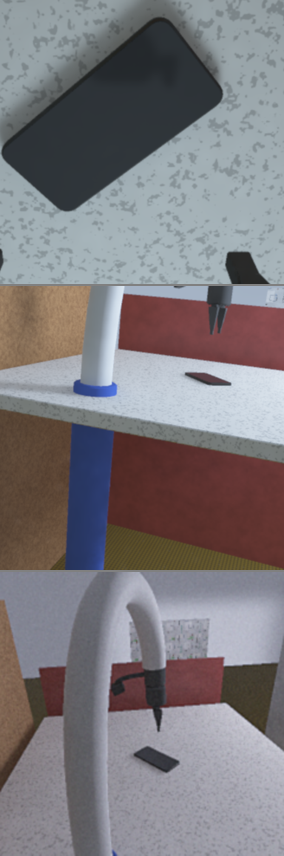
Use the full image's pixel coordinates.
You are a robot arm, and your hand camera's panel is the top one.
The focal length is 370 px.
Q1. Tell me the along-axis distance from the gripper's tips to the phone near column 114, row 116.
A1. 0.12 metres

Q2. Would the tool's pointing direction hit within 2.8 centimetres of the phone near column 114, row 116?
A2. yep

